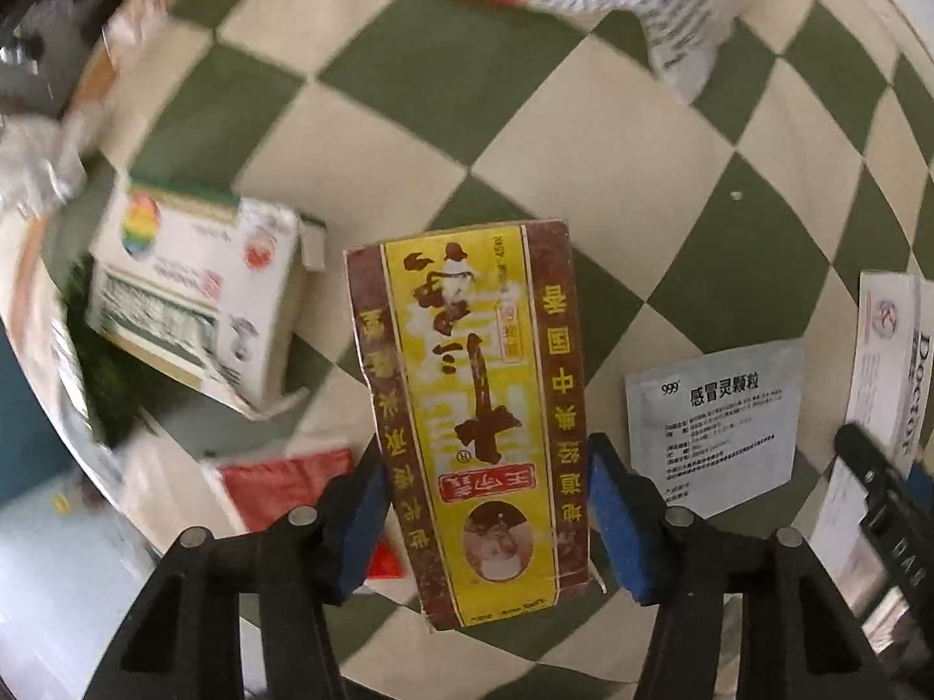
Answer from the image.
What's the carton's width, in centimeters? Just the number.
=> 6.2
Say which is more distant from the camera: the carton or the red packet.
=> red packet
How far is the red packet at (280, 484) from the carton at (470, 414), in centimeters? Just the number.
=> 11.5
